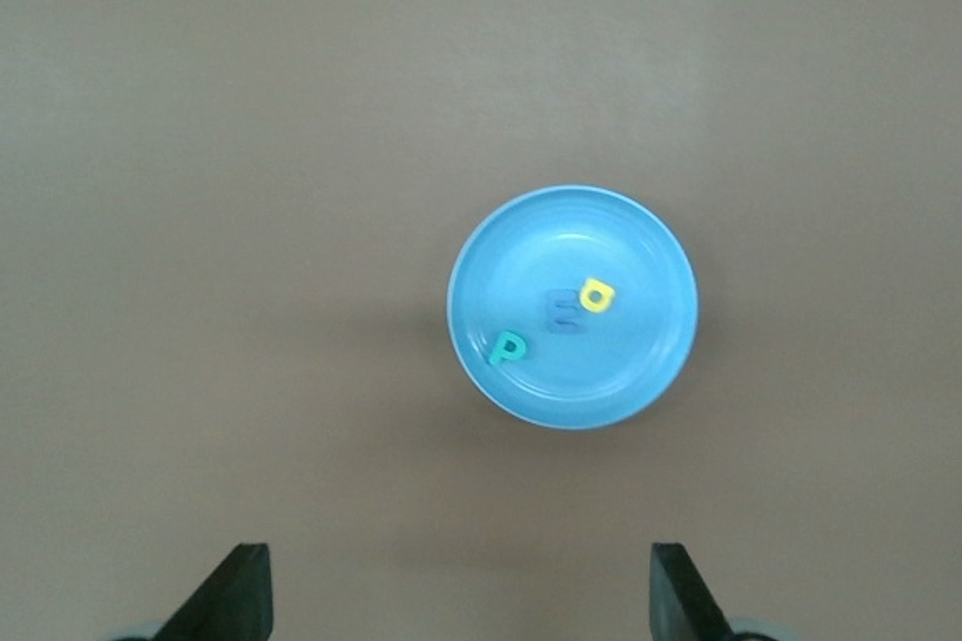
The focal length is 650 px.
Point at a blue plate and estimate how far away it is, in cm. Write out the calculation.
Location: (574, 294)
Edges: (447, 307), (696, 307)
Apparent size = 696 - 447 = 249 px
Physical size ≈ 19.7 cm
Distance = focal length × physical size / apparent size = 650 × 19.7 / 249 = 51.4 cm
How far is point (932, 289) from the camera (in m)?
0.510
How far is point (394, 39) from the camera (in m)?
0.505
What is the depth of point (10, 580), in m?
0.629
